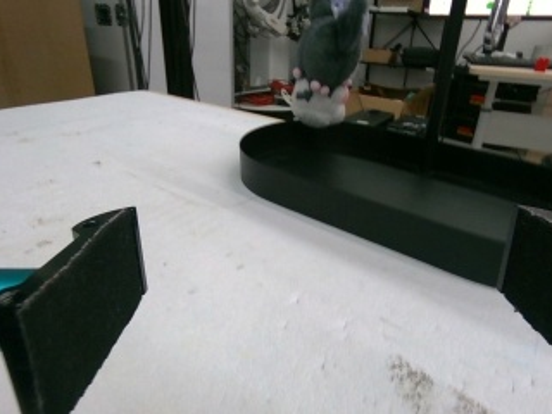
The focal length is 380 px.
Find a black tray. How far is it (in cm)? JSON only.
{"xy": [340, 173], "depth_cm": 35.2}
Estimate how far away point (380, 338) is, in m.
0.175
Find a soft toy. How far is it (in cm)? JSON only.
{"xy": [330, 42], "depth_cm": 32.4}
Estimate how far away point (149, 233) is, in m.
0.250
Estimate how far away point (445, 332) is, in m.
0.179
